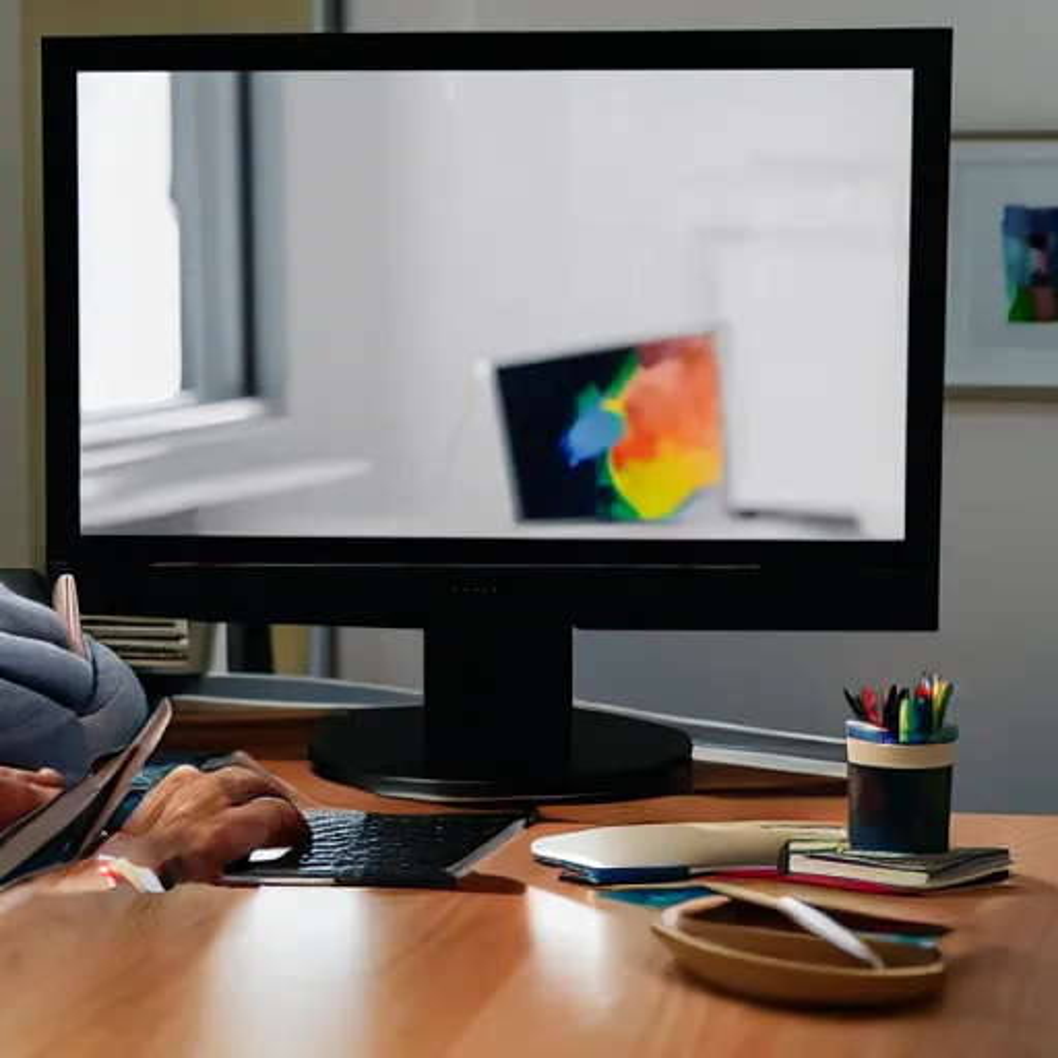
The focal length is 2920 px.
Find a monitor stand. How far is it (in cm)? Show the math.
Pixel: (501, 726)
Opposite edges: (327, 718), (691, 742)
Apparent size = √((691 − 327)² + (742 − 718)²) = 365 px
Actual size ≈ 24.0 cm
Depth = focal length × actual size / apparent size = 2920 × 24.0 / 365 = 192.0 cm
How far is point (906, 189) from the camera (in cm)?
189.8
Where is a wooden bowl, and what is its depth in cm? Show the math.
Pixel: (794, 963)
Opposite edges: (656, 935), (941, 988)
Apparent size = √((941 − 656)² + (988 − 935)²) = 290 px
Actual size ≈ 14.1 cm
Depth = focal length × actual size / apparent size = 2920 × 14.1 / 290 = 142.0 cm
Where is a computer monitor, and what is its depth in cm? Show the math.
Pixel: (496, 358)
Opposite edges: (50, 352), (937, 364)
Apparent size = √((937 − 50)² + (364 − 352)²) = 887 px
Actual size ≈ 57.9 cm
Depth = focal length × actual size / apparent size = 2920 × 57.9 / 887 = 190.6 cm
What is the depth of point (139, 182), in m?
1.923
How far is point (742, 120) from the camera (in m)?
1.896
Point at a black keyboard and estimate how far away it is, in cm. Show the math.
Pixel: (389, 848)
Opposite edges: (230, 873), (530, 821)
Apparent size = √((530 − 230)² + (873 − 821)²) = 304 px
Actual size ≈ 17.3 cm
Depth = focal length × actual size / apparent size = 2920 × 17.3 / 304 = 166.2 cm
